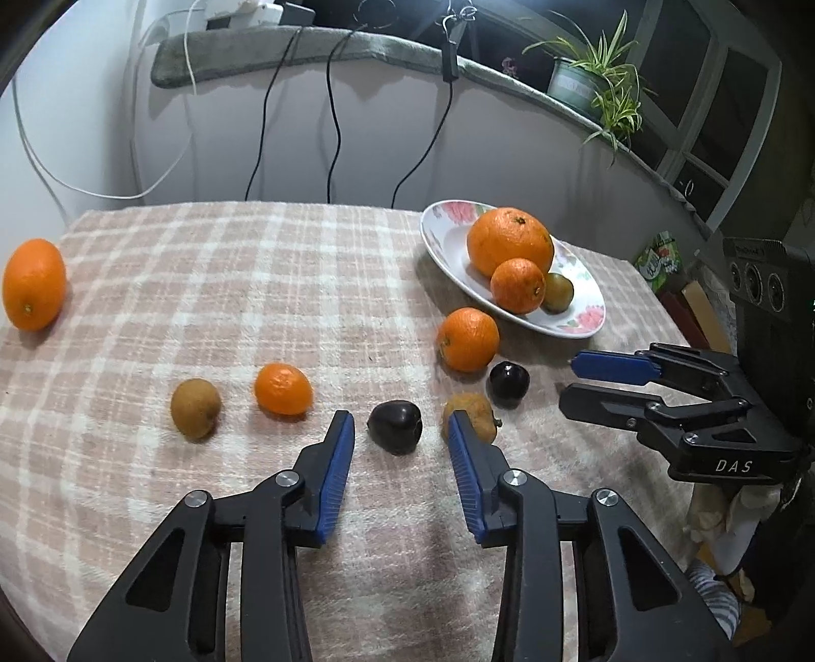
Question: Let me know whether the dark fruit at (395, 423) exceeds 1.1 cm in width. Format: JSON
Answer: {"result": true}

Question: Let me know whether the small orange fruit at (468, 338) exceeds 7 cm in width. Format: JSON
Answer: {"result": false}

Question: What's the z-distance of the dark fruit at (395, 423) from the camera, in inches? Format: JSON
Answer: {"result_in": 5.3}

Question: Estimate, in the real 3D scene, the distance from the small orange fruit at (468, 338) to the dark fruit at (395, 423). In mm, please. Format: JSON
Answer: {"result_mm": 63}

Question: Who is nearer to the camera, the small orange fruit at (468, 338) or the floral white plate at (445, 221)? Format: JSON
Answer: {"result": "small orange fruit"}

